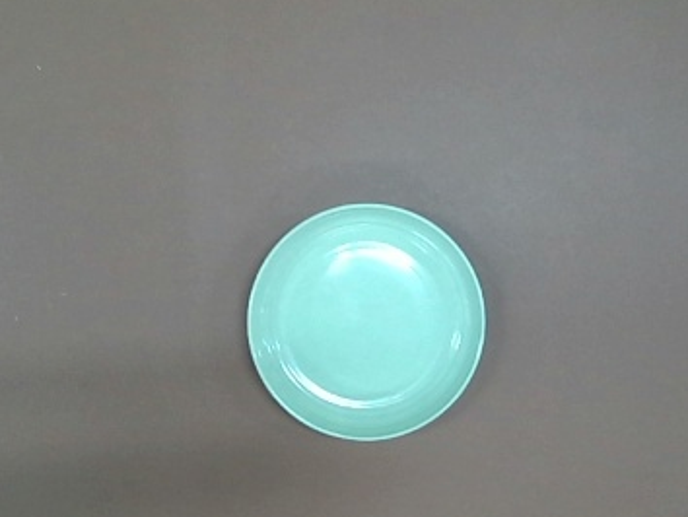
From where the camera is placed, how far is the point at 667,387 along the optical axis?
649mm

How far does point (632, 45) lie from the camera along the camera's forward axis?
646mm

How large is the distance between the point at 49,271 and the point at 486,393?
391mm

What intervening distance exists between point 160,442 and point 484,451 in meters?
0.285

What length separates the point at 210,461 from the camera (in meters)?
0.650

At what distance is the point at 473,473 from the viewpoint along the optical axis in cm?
65.0

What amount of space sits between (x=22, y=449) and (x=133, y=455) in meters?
0.097

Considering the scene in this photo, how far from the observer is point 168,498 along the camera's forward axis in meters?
0.650

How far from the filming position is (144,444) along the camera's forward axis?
0.649 metres

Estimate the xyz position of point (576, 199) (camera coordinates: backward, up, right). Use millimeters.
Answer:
(-647, 50, 199)

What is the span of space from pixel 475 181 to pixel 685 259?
196 millimetres

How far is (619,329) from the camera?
2.127ft

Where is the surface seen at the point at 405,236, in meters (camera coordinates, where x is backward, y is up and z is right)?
(-0.642, 0.018, 0.052)

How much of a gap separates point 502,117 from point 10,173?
0.417m

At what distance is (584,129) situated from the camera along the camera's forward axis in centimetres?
64.7

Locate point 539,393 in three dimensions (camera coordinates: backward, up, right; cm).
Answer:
(-64.9, -11.9, 17.2)

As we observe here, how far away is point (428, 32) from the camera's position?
0.646 m

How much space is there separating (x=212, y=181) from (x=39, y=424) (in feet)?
0.852
